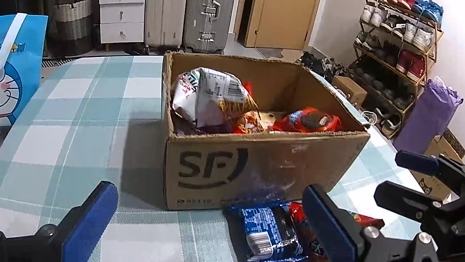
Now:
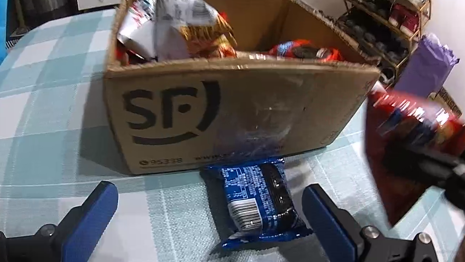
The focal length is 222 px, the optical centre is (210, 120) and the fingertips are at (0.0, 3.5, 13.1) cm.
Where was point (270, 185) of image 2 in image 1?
[279, 222]
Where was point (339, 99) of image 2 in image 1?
[335, 159]
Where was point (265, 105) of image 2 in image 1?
[277, 164]
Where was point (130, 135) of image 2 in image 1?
[177, 181]
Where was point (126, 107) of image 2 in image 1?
[180, 162]
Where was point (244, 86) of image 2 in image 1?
[264, 152]
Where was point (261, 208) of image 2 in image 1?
[272, 238]
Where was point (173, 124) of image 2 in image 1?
[210, 175]
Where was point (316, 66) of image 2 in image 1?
[317, 137]
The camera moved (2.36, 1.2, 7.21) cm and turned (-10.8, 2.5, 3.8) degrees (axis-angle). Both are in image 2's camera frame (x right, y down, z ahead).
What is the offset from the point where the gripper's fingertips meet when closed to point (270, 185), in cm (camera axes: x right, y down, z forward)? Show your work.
Same point in image 1: (279, 222)
Lens distortion: too large to triangulate
Depth ≈ 22.1 cm
Right of the camera ≈ 6.4 cm
Down from the camera ≈ 6.8 cm
Offset = (right, down, depth) - fingertips = (6.4, 6.8, 22.1) - (0.0, 3.5, 13.1) = (6.4, 3.3, 9.0) cm
Between the fingers? no
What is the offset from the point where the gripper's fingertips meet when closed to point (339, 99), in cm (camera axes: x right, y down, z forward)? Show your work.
Same point in image 1: (335, 159)
Lens distortion: too large to triangulate
Depth ≈ 20.9 cm
Right of the camera ≈ 14.0 cm
Down from the camera ≈ -2.2 cm
Offset = (right, down, depth) - fingertips = (14.0, -2.2, 20.9) - (0.0, 3.5, 13.1) = (14.0, -5.7, 7.8) cm
Between the fingers? no
